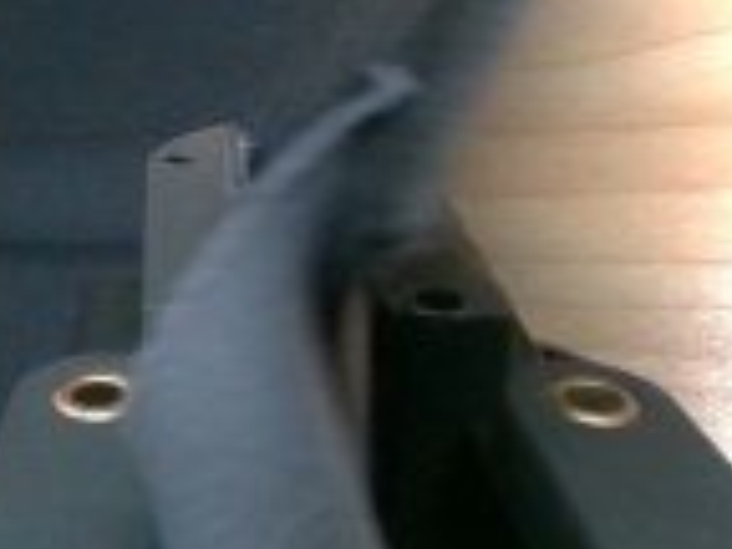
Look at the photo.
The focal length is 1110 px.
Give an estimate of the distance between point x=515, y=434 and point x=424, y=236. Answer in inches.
Around 0.8 in
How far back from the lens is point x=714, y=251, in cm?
Around 14.4 cm
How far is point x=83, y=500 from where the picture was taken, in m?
Around 0.067 m
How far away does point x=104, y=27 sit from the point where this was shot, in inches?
Around 7.6 in
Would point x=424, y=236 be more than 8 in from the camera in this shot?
No
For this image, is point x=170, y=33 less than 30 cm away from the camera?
Yes
